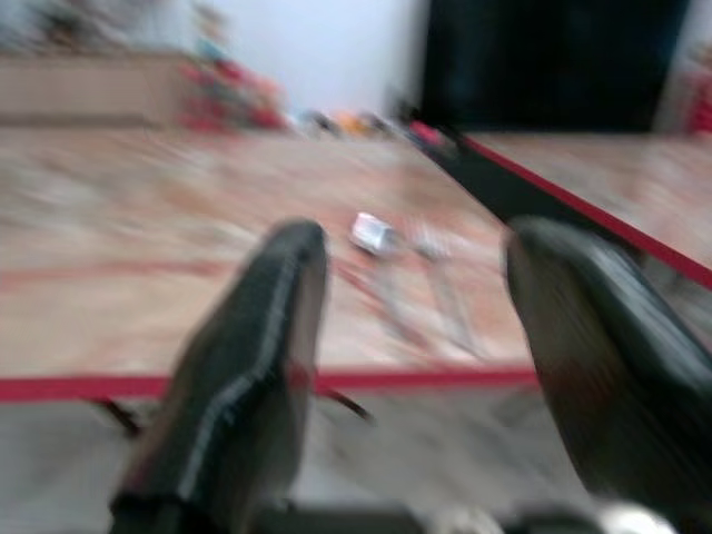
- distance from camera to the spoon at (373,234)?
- 48.5 centimeters
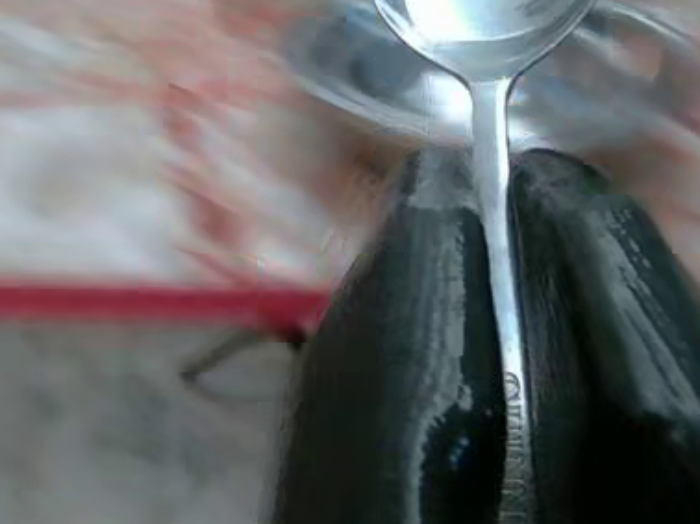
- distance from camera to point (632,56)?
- 31.5 centimeters
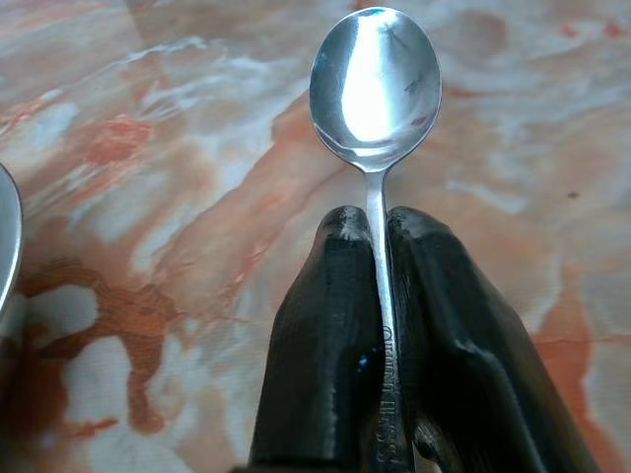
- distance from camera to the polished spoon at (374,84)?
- 12.9 centimeters
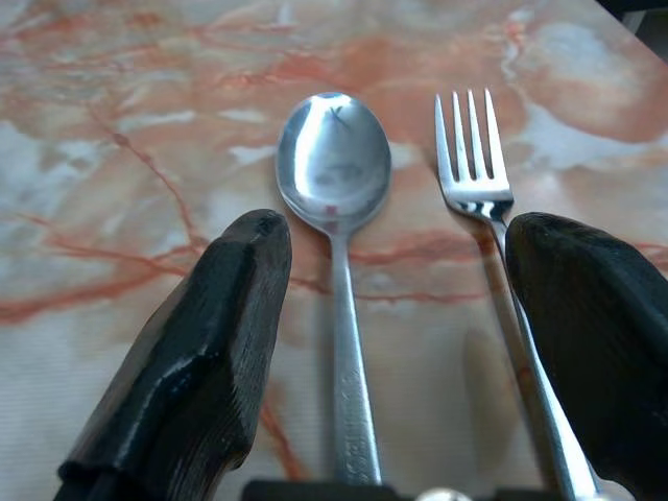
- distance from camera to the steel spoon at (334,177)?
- 14.0 centimeters
